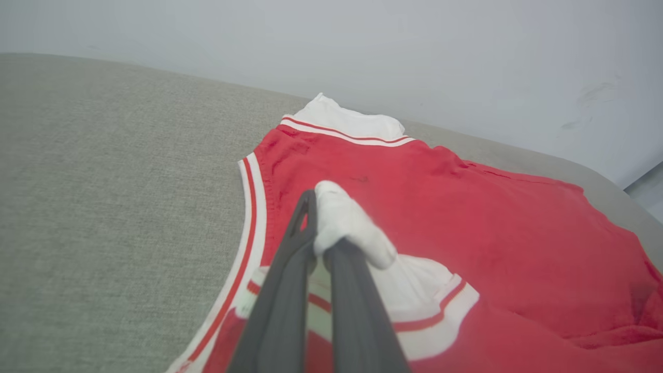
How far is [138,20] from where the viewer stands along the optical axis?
0.429 meters

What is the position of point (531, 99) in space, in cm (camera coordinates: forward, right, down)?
(60.0, 49.0, -19.0)

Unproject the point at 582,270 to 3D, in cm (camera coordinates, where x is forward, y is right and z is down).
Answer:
(23.4, 24.6, 9.2)

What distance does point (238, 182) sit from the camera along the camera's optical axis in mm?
201

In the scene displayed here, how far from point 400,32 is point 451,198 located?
14.61 inches

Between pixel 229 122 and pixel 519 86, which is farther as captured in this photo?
pixel 519 86

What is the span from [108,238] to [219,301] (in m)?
0.078

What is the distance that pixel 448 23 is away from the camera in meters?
0.474

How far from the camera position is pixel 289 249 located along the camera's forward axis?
7.4 cm

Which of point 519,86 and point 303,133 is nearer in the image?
point 303,133

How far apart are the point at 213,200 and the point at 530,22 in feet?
2.142

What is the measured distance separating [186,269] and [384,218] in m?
0.145

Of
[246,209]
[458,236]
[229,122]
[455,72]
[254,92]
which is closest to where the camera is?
[246,209]

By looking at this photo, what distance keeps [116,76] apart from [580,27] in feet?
2.692

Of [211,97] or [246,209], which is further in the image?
[211,97]

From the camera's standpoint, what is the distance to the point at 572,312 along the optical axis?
0.196 metres

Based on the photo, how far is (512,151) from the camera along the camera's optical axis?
42.1 cm

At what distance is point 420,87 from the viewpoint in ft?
1.827

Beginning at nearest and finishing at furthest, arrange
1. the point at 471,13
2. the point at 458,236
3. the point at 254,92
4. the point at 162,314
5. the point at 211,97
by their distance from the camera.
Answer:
the point at 162,314 < the point at 458,236 < the point at 211,97 < the point at 254,92 < the point at 471,13

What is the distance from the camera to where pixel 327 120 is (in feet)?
1.038

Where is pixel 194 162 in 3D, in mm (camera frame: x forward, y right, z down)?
(205, -110, -12)

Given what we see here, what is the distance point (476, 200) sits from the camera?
0.265 metres

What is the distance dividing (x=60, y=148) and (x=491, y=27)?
0.662 meters
